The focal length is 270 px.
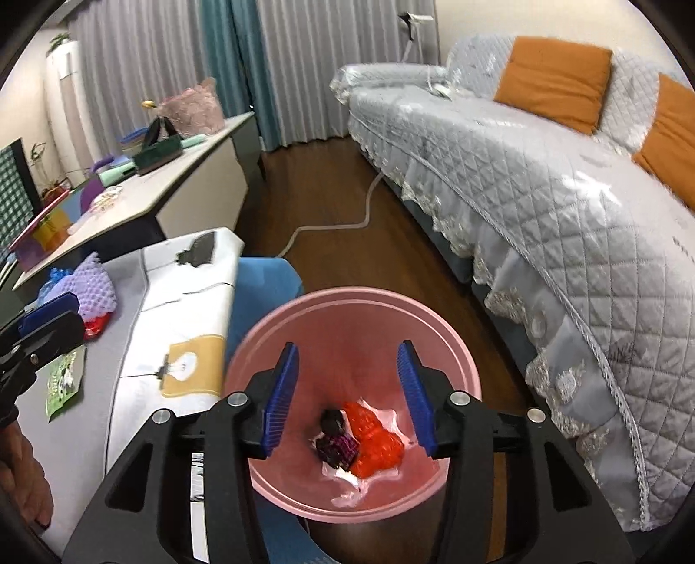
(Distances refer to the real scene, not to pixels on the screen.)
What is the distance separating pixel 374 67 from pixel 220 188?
1.288 meters

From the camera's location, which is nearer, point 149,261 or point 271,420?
point 271,420

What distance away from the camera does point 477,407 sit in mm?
69

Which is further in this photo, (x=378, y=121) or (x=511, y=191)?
(x=378, y=121)

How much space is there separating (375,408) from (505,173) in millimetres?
446

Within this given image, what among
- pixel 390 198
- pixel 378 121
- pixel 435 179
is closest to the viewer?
pixel 435 179

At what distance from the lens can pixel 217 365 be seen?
0.200 meters

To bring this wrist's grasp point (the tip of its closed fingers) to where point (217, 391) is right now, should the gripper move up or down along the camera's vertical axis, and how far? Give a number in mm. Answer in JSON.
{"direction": "down", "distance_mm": 50}

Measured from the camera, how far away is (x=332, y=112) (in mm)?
1768

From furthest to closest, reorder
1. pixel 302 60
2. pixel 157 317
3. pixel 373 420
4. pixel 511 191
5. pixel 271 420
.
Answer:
pixel 302 60 → pixel 373 420 → pixel 511 191 → pixel 157 317 → pixel 271 420

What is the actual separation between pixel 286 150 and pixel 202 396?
2011 mm

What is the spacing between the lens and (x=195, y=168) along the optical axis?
1.437ft

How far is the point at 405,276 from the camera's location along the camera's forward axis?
71.5 centimetres

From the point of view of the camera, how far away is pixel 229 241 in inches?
12.34

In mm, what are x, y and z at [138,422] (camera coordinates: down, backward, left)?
(126, -163, 191)

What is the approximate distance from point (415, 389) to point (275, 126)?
2.171 m

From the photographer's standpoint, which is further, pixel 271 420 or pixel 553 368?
pixel 553 368

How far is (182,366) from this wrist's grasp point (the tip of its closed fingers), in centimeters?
16.8

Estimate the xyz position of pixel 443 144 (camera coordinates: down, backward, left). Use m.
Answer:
(-0.299, -0.485, -0.205)

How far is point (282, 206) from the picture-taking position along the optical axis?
1097 millimetres

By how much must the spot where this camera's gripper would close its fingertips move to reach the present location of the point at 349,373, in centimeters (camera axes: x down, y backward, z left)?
(9.9, -26.6, -0.2)

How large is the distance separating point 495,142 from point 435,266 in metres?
0.427

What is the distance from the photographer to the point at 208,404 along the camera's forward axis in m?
0.172

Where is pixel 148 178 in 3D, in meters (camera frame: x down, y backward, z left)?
(-0.237, -0.434, 0.440)

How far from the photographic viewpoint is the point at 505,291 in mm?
396

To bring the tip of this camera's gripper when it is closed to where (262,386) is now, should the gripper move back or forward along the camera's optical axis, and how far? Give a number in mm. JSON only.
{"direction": "back", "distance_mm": 44}

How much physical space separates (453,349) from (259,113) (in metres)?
2.079
